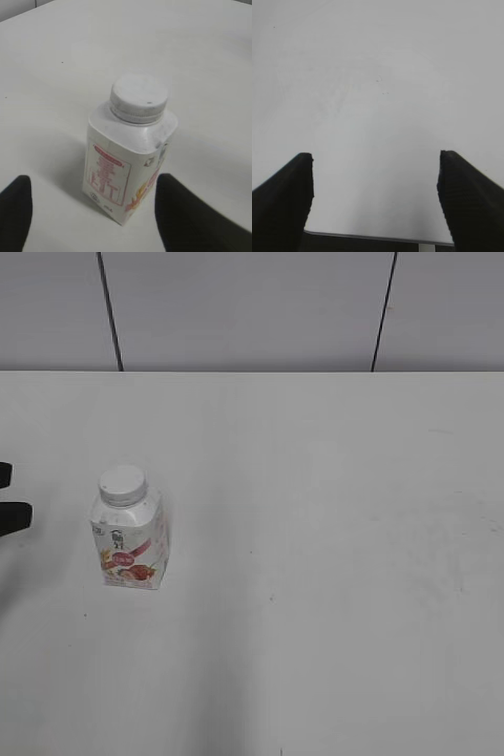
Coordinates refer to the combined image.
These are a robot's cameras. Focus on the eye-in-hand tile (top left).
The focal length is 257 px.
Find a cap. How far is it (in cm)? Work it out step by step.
Pixel: (138, 98)
Edge pixels: (110, 95), (165, 103)
Span in the image = √((165 − 110)² + (103 − 95)²) = 56 px
True span ≈ 3.4 cm
Distance = focal length × true span / span in the image = 257 × 3.4 / 56 = 15.6 cm
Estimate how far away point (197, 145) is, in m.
0.296
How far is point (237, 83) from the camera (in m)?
0.390
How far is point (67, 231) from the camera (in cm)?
21.7
